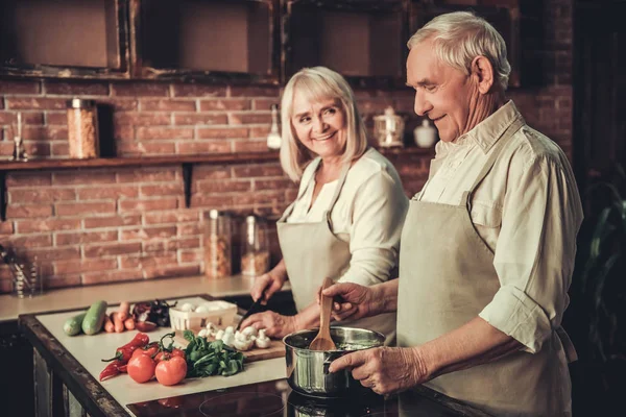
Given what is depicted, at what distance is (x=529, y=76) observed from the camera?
15.6 feet

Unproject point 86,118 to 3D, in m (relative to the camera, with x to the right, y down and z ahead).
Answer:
(-1.04, -0.41, 3.49)

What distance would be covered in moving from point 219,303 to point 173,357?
0.70m

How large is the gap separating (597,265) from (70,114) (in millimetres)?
3192

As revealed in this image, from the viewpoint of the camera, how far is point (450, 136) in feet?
6.03

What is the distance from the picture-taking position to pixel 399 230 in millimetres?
2471

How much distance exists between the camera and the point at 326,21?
428 cm

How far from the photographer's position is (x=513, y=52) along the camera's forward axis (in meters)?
4.57

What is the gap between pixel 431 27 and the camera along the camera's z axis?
5.75 ft

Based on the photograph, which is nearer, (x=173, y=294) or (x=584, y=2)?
(x=173, y=294)

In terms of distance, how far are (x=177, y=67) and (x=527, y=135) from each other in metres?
2.50

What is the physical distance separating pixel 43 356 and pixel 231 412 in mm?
1002

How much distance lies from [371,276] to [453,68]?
82 centimetres

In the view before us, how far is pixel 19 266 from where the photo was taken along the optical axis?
3.42 meters

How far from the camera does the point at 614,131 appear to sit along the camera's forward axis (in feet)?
16.6

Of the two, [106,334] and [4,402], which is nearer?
[106,334]

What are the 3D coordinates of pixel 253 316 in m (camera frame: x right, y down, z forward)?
(-0.18, 0.33, 2.29)

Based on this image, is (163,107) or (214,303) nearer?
(214,303)

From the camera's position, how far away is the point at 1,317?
9.91 feet

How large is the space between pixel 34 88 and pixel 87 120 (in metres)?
0.29

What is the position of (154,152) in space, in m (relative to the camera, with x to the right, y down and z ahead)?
(-0.79, -0.28, 3.79)

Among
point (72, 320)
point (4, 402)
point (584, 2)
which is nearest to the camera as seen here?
point (72, 320)

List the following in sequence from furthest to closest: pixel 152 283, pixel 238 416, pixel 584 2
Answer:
pixel 584 2 → pixel 152 283 → pixel 238 416
